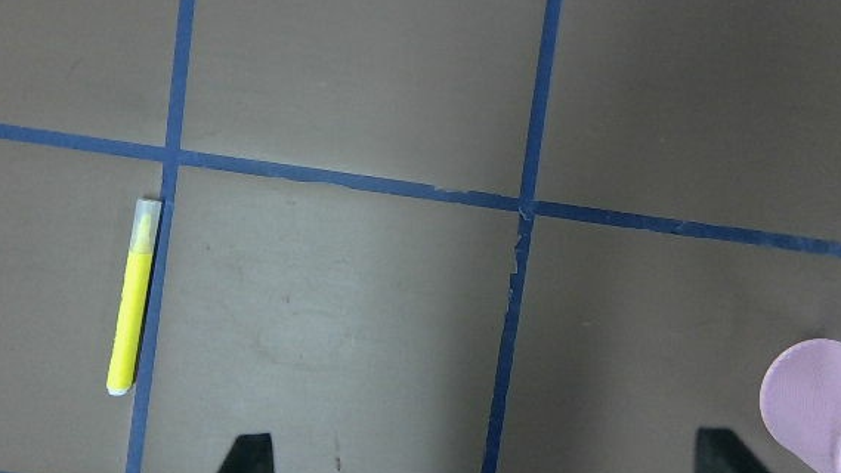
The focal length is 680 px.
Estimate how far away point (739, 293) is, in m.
0.446
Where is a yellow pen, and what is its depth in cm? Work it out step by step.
Pixel: (148, 210)
Edges: (117, 396), (149, 200)
Span in the image = sqrt((149 - 117)^2 + (396 - 200)^2) = 199 px
Physical span ≈ 13.1 cm
Depth = focal length * physical span / span in the image = 680 * 13.1 / 199 = 44.8 cm
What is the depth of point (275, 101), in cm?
43.2
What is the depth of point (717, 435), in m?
0.139
